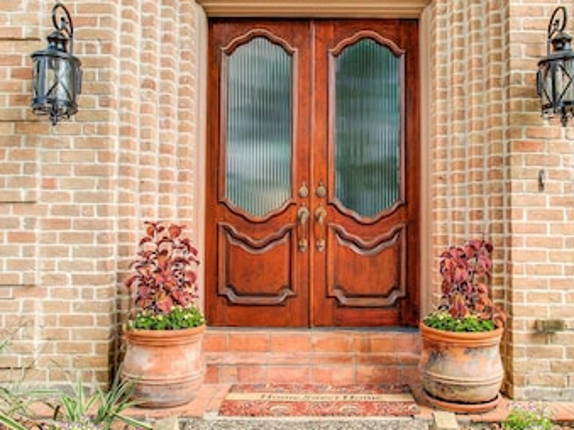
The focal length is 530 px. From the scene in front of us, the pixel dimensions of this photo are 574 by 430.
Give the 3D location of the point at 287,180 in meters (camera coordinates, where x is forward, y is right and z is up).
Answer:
(3.90, 0.01, 0.26)

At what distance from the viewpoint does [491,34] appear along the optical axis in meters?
3.38

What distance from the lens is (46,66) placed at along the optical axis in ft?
10.1

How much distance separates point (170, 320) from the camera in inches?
123

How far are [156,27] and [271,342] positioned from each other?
2.30 metres

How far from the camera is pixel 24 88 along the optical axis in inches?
134

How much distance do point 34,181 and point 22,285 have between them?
64 centimetres

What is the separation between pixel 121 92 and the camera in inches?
137

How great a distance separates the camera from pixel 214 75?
3.95 metres

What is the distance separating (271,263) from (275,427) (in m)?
1.33

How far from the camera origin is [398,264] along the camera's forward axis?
12.6 ft

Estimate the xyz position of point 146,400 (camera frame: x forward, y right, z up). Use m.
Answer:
(3.03, -0.78, -1.04)

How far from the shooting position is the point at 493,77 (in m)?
3.35

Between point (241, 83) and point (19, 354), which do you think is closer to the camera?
point (19, 354)

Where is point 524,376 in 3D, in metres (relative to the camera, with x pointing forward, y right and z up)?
(3.20, 1.48, -1.01)

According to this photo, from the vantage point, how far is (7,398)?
2.70 m

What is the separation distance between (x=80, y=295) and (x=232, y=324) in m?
1.09

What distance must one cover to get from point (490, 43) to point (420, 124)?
2.38ft

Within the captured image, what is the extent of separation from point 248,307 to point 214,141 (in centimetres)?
126
